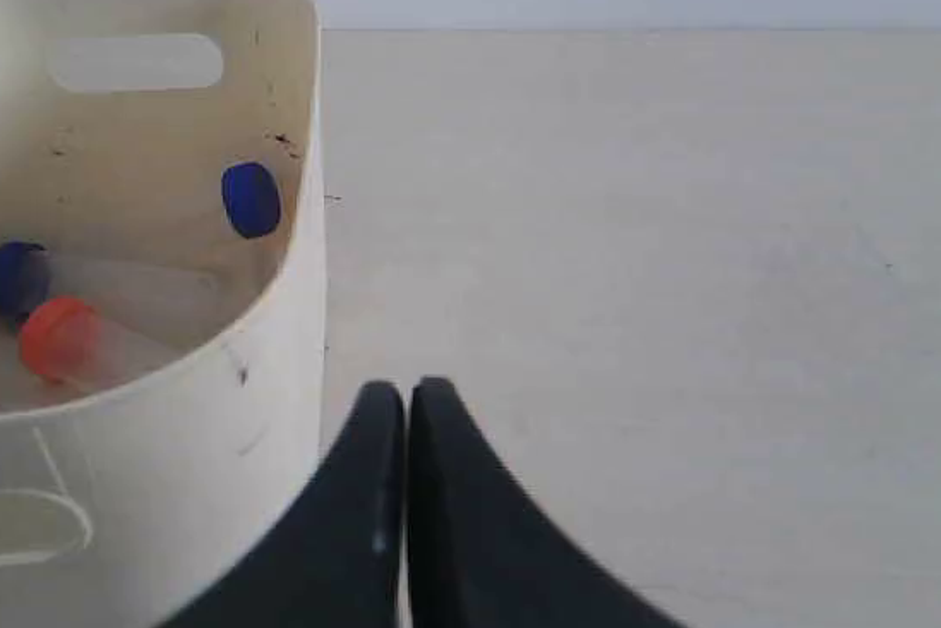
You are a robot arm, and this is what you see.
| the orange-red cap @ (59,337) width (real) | 4 cm |
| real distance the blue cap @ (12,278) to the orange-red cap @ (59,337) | 5 cm |
